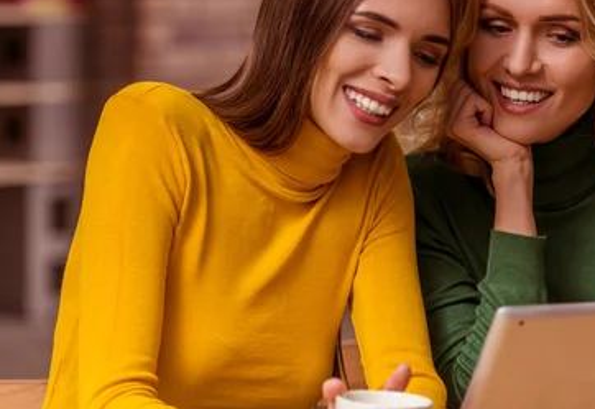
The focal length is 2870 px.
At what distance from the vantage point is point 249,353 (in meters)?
3.06

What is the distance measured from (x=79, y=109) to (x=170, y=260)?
291 inches

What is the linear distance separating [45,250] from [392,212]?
7.20m

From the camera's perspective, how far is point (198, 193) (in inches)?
118

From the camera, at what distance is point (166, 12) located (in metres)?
9.32

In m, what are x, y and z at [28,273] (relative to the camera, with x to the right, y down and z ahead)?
(-0.96, 0.25, 10.34)

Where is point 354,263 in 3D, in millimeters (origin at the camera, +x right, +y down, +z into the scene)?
(63, 65, 3173)

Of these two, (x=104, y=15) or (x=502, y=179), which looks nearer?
(x=502, y=179)

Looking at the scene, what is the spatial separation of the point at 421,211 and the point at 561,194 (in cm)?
17

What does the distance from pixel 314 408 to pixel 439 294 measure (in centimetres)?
21

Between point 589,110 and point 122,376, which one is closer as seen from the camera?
point 122,376

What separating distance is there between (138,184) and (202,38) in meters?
6.33

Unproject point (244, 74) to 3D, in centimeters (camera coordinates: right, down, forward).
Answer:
(-6, -14, 313)

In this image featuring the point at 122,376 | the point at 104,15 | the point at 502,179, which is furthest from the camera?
the point at 104,15

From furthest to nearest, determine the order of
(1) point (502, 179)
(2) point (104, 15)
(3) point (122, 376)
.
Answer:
1. (2) point (104, 15)
2. (1) point (502, 179)
3. (3) point (122, 376)

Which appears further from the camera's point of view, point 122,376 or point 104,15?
point 104,15

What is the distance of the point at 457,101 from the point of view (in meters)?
3.41

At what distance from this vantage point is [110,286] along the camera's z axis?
2.83 metres

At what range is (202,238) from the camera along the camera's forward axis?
9.81 ft

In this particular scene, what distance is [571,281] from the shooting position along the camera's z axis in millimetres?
3408

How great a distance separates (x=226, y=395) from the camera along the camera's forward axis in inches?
122

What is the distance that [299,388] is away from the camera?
3.14m

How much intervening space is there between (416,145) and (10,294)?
23.0 feet
